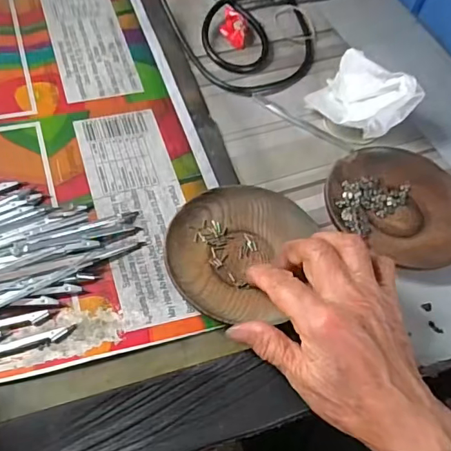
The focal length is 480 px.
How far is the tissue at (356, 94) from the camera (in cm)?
42.9
